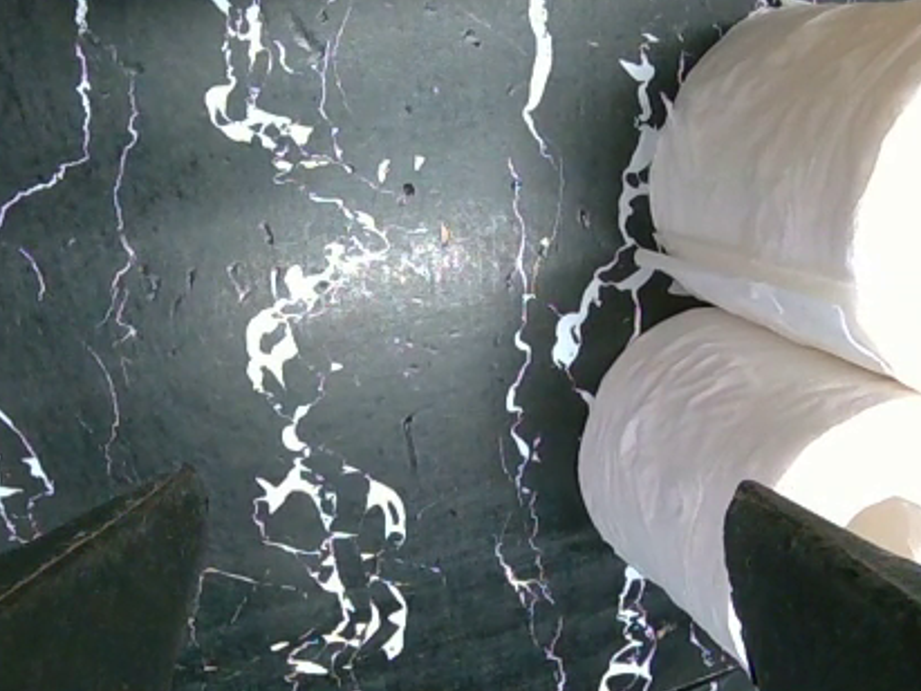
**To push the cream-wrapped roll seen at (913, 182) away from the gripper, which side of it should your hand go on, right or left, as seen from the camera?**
Left.

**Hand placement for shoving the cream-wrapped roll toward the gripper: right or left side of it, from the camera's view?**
Right.

